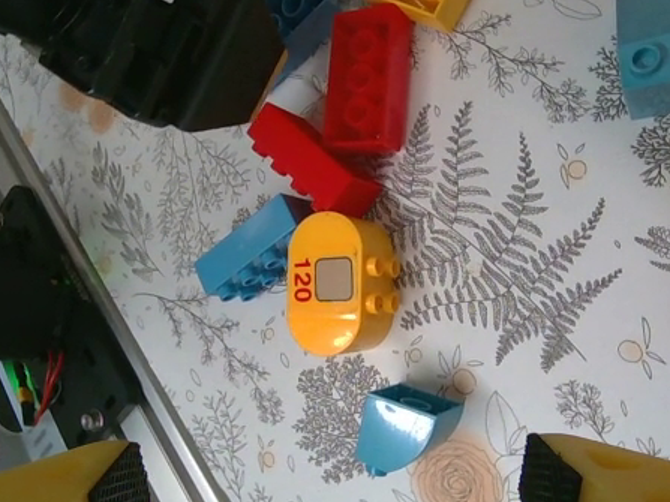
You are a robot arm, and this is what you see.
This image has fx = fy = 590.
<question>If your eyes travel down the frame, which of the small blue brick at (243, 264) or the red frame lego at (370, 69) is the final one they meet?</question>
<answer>the small blue brick</answer>
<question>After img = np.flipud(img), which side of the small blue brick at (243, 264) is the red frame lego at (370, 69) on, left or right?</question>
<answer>right</answer>
